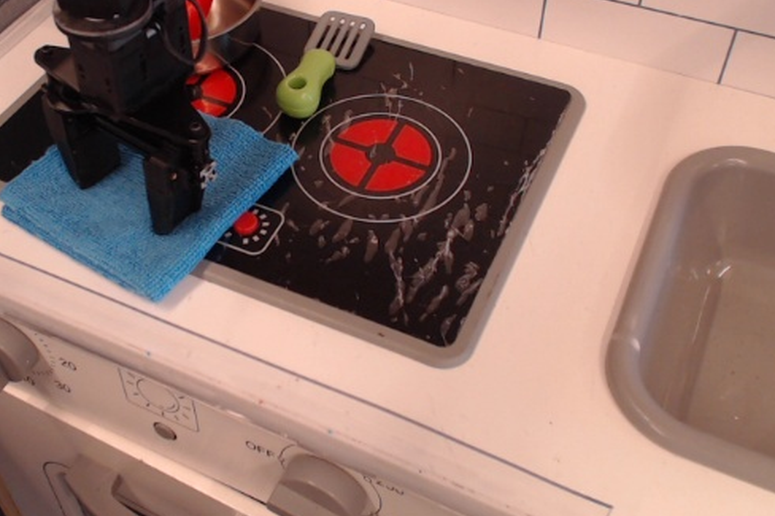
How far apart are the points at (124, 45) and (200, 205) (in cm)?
9.2
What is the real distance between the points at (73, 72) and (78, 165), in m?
0.050
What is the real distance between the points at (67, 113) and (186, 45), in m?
0.067
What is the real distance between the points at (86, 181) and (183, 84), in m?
0.082
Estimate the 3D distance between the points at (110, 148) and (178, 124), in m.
0.082
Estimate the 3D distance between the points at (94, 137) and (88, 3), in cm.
9.9
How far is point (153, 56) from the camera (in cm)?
40.8
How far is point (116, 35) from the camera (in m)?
0.379
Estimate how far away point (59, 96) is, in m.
0.444
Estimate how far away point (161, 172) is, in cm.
41.4
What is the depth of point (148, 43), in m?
0.402
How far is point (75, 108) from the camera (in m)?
0.444
